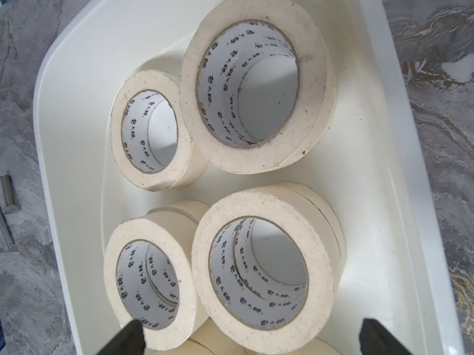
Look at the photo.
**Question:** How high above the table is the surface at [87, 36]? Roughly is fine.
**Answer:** 6 cm

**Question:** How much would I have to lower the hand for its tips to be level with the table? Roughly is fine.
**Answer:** 16 cm

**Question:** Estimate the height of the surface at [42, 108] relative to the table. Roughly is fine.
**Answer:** 8 cm

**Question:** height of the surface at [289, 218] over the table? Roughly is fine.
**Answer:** 7 cm

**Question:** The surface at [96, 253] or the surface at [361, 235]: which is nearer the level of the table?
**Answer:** the surface at [361, 235]

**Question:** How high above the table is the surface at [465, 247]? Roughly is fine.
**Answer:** 0 cm

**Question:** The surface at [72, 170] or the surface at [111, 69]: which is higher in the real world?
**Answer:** the surface at [72, 170]

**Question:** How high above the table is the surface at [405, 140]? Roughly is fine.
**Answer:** 9 cm

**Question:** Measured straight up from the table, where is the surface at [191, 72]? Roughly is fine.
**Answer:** 7 cm

